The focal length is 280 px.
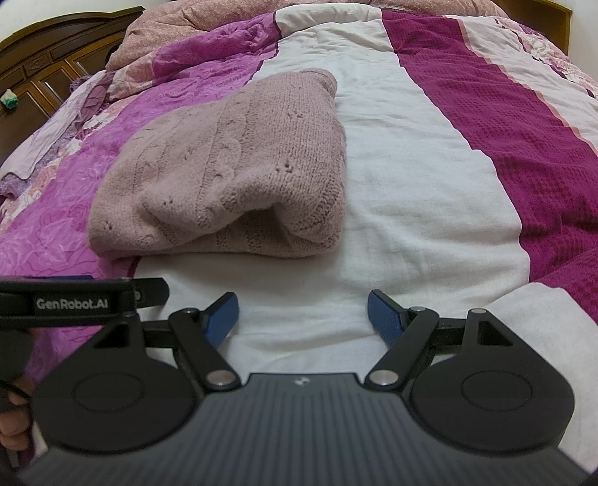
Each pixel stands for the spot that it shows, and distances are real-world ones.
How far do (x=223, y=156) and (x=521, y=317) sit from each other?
7.88 inches

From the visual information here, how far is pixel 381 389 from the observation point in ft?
0.175

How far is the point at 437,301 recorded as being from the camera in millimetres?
142

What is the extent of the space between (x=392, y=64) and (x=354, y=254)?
422 millimetres

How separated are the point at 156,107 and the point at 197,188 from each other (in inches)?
18.57

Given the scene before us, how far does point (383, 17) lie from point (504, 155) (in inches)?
23.39

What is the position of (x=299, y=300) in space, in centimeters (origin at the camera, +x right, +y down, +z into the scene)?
(-0.2, 3.9, 15.5)

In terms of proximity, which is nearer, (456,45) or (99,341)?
(99,341)

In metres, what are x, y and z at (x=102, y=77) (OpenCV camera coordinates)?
(-0.695, -0.531, 0.660)

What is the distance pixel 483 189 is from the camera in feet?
0.545

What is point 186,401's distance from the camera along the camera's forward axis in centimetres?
4.6

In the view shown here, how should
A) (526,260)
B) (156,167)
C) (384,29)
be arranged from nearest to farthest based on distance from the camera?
(526,260), (156,167), (384,29)

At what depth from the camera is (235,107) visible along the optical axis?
0.613 ft

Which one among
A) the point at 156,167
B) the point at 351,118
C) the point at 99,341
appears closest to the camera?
the point at 99,341

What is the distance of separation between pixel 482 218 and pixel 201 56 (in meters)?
0.770

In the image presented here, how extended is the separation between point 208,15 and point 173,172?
0.864 metres

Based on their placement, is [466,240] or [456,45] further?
[456,45]

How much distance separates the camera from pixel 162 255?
19.4 centimetres

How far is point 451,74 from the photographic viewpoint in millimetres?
326

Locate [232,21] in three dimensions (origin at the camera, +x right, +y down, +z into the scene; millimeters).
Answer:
(-230, -680, 689)

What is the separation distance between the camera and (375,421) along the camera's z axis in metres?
0.043

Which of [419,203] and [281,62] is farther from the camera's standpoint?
[281,62]

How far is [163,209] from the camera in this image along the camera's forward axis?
6.15 inches
